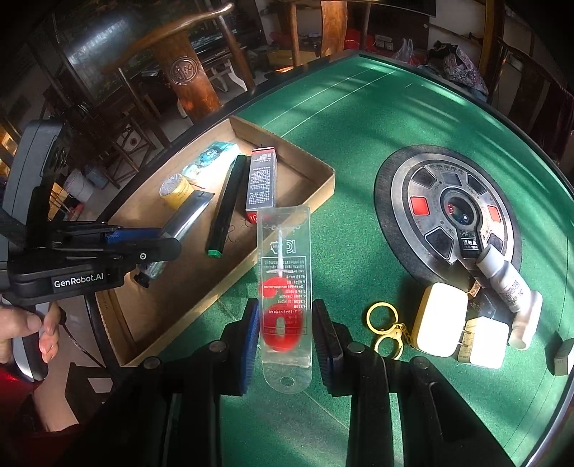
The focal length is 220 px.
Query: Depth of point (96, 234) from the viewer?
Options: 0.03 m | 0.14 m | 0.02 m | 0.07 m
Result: 0.14 m
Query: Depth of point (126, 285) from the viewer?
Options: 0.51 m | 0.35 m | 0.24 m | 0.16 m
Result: 0.24 m
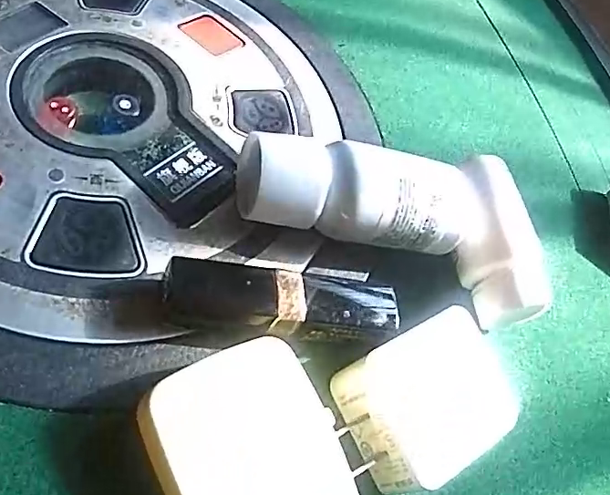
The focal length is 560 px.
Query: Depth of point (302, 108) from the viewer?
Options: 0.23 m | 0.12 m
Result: 0.23 m
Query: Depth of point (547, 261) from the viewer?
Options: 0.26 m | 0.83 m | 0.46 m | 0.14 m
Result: 0.26 m
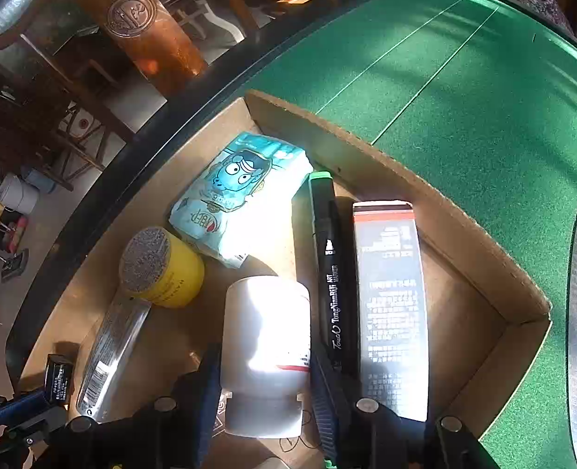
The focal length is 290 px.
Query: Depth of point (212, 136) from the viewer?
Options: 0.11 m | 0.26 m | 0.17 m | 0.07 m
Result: 0.17 m
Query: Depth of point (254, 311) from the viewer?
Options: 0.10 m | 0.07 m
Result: 0.10 m
